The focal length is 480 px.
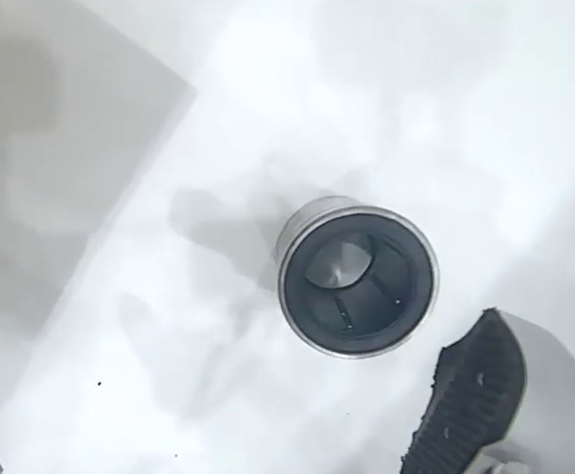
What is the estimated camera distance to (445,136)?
0.22 m

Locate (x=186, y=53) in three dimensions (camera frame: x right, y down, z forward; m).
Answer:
(-0.046, -0.080, 0.217)

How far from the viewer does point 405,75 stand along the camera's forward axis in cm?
21.9

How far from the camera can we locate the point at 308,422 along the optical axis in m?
0.24

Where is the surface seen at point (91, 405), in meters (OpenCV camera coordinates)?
(-0.107, 0.091, 0.239)

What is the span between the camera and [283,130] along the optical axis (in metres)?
0.22

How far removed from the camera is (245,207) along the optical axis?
0.23 m

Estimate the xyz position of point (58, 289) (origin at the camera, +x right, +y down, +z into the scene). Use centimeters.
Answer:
(-11.8, 2.6, 23.0)

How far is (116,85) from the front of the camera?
0.22 meters

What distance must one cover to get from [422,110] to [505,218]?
0.06 m

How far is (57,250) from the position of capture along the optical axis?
22.8 cm

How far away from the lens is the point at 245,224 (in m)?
0.23

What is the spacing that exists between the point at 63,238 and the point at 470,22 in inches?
8.06

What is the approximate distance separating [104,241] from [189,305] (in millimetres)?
52

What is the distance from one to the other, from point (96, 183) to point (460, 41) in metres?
0.17

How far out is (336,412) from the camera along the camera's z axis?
0.788 feet

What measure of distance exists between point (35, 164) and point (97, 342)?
94 mm

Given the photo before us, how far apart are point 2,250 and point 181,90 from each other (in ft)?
0.40
